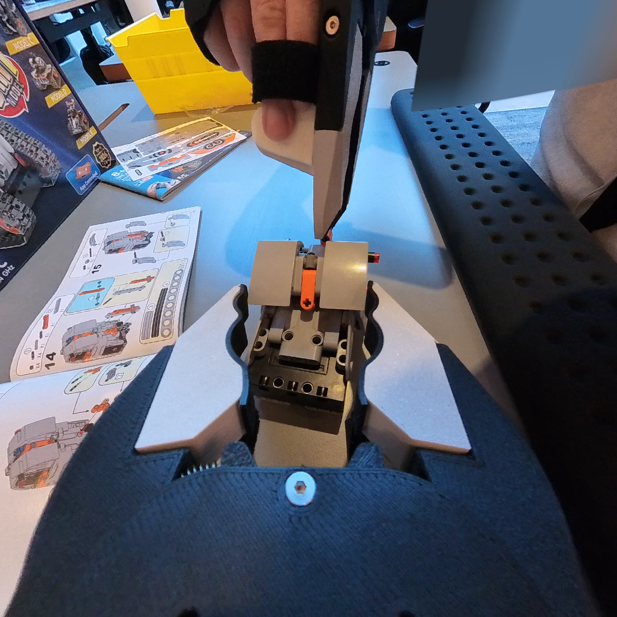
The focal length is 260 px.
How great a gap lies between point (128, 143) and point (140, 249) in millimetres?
283

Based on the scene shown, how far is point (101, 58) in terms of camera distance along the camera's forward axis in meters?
2.278

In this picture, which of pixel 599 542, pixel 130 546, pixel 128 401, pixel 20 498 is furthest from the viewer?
pixel 20 498

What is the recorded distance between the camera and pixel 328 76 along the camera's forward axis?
0.120m

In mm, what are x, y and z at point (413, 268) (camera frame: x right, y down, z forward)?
(89, -34, 219)

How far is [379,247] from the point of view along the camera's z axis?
237 mm

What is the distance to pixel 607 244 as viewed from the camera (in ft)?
0.670

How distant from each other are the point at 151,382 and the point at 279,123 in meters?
0.143

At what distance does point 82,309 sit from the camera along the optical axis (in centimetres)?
21.5

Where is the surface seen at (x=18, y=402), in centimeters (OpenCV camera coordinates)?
(-17.8, 5.7, 15.8)

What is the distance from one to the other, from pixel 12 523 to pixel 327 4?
0.926 ft

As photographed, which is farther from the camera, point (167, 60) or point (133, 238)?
point (167, 60)

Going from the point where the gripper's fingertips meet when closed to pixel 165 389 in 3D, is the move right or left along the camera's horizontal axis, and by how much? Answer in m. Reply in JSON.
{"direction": "left", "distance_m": 0.041}

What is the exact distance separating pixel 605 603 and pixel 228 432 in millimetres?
165

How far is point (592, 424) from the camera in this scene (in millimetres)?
127

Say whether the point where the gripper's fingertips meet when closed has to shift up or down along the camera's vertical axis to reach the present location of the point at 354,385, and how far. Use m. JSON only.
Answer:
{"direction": "down", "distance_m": 0.064}

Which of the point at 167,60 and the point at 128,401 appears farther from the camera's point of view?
the point at 167,60

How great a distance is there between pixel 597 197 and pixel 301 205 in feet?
0.824

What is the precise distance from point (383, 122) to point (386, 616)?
476 millimetres

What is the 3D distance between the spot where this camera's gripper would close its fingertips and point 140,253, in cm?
20.2

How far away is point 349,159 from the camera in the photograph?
18.1 centimetres

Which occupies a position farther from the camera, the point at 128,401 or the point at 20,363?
the point at 20,363

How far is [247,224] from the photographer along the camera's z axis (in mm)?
271

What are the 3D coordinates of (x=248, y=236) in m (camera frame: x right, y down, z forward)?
(-0.060, -0.073, 0.261)

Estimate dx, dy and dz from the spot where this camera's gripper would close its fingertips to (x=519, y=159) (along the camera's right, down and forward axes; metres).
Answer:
(0.212, -0.135, 0.107)

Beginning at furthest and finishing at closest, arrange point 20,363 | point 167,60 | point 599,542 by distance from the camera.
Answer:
point 167,60 > point 20,363 > point 599,542

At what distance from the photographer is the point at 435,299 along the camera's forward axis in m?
0.200
